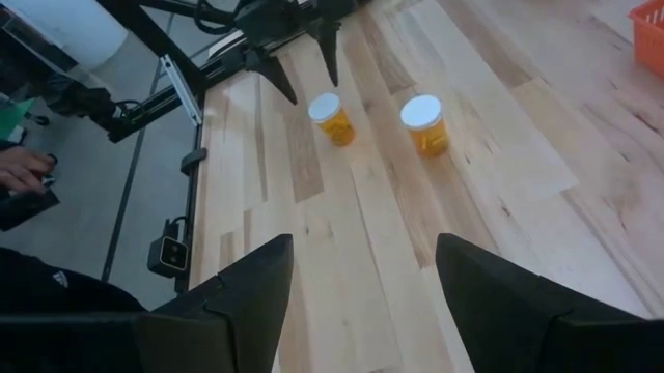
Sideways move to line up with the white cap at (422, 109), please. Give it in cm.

8.8 cm to the right.

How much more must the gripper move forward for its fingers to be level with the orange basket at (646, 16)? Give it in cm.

27.7 cm.

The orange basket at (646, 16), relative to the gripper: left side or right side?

Right.

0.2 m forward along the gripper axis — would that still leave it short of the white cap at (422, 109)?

Yes.

